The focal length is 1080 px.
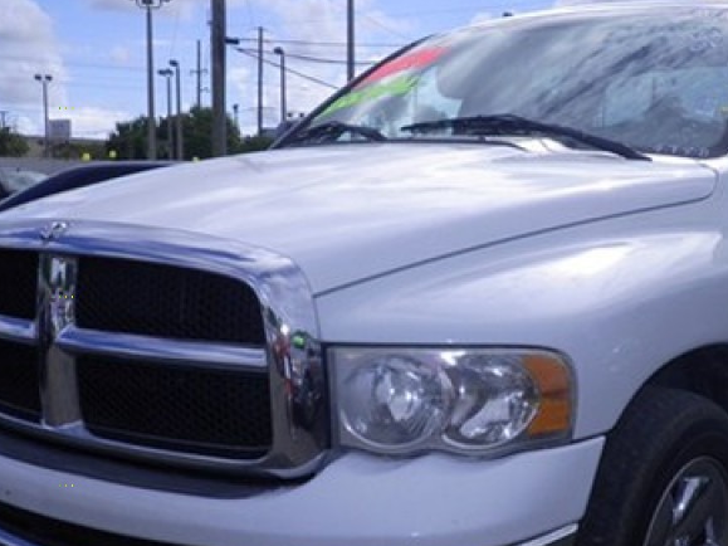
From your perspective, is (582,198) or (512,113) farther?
(512,113)

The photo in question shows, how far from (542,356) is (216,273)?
0.62 metres

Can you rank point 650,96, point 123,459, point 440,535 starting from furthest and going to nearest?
point 650,96, point 123,459, point 440,535

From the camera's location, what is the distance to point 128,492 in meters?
2.04

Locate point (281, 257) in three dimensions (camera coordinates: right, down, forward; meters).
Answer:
(-0.15, -0.03, 2.03)

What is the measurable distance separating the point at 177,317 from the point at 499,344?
2.00ft

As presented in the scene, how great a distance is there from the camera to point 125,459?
2156 millimetres

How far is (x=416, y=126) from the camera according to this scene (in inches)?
133

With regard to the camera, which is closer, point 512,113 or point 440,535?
point 440,535

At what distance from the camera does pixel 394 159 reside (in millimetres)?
2907

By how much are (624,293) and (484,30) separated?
6.46 ft

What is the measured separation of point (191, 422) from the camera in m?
2.07

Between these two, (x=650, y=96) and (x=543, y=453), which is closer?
(x=543, y=453)

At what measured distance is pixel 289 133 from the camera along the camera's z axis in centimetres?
377

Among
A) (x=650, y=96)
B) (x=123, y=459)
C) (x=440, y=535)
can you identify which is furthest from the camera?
(x=650, y=96)

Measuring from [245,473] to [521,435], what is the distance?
0.51 meters

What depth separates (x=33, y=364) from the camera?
233cm

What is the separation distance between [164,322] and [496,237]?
695 mm

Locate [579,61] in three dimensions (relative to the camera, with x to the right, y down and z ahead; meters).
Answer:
(0.67, -0.66, 3.35)

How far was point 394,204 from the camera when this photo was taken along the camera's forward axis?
2352mm

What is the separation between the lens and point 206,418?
2051 mm

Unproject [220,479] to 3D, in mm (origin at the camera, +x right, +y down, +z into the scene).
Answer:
(-268, 389, 2032)
